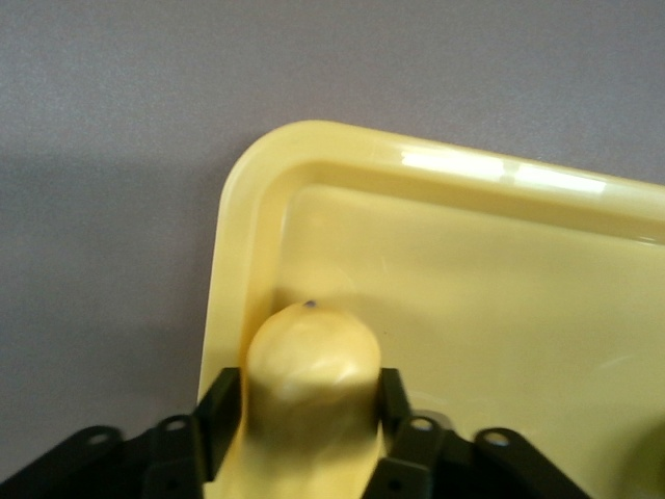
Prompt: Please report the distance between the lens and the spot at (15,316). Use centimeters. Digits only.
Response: 19.1

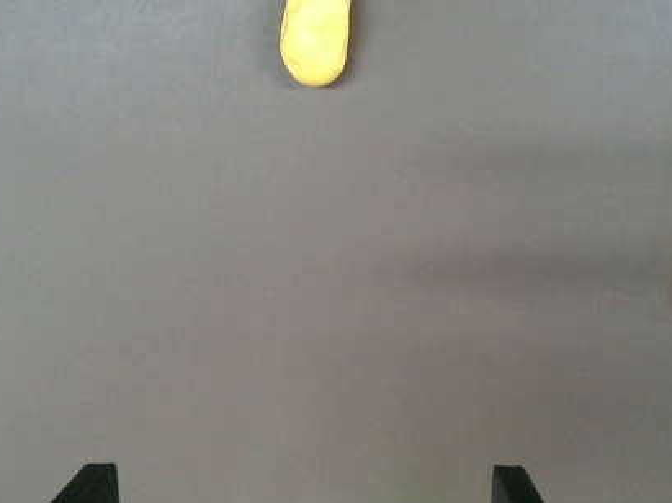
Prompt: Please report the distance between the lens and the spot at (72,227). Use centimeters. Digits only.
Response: 63.1

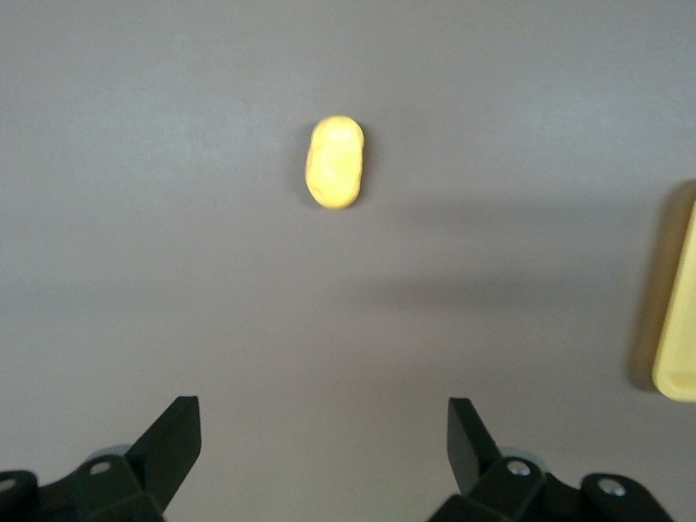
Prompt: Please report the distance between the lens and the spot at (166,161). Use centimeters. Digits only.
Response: 47.2

